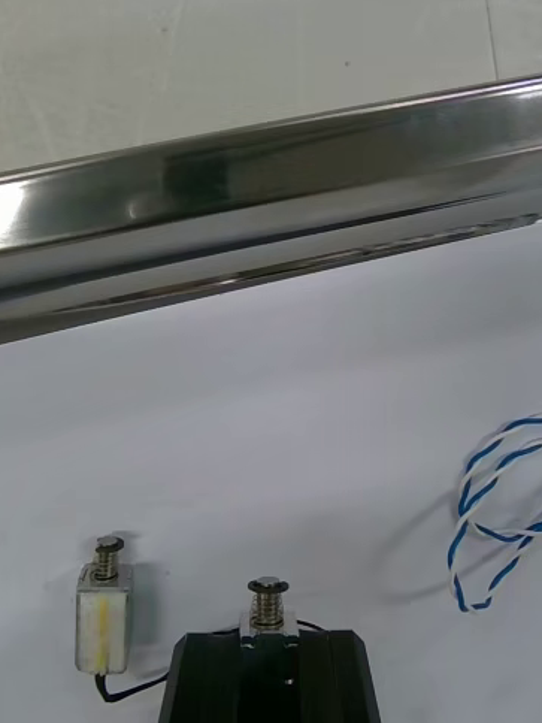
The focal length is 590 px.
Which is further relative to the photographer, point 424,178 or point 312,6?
point 312,6

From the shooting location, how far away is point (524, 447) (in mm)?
138

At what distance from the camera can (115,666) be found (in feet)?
0.406

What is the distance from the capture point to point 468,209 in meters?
0.118

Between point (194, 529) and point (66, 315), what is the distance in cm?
5.4

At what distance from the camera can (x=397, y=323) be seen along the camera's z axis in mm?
129

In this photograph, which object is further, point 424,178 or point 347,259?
point 347,259

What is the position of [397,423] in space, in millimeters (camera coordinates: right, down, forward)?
(29, 14, 133)

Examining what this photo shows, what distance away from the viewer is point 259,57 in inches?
4.68

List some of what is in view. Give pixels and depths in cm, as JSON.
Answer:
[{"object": "metal tray", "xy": [305, 196], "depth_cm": 9.5}]

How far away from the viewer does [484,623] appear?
145mm

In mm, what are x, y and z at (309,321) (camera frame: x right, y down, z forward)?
(8, -8, 127)

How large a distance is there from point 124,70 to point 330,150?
0.050 meters

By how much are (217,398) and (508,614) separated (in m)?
0.093

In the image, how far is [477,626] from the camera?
145 mm

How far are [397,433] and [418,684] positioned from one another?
0.221 ft

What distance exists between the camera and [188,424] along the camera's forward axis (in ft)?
0.418
